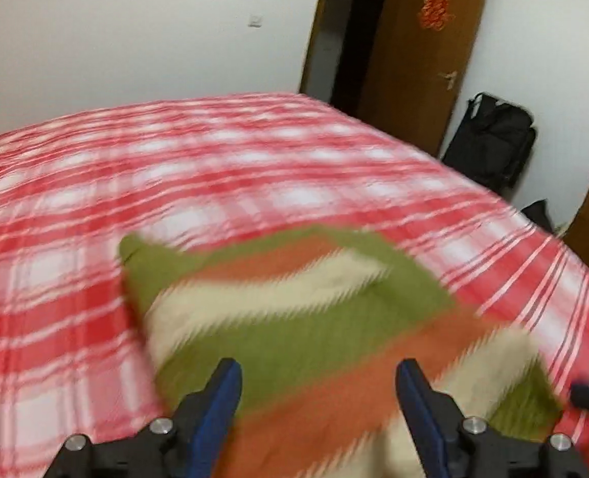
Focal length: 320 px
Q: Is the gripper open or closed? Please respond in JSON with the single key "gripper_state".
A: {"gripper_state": "open"}
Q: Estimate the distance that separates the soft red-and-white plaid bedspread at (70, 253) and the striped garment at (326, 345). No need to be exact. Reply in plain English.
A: About 286 mm, straight-line.
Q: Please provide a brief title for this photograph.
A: Striped Knit Fabric on a Plaid Bed
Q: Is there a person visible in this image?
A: No.
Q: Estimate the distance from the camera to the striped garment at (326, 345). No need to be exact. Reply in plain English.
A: Looks like 177 mm.
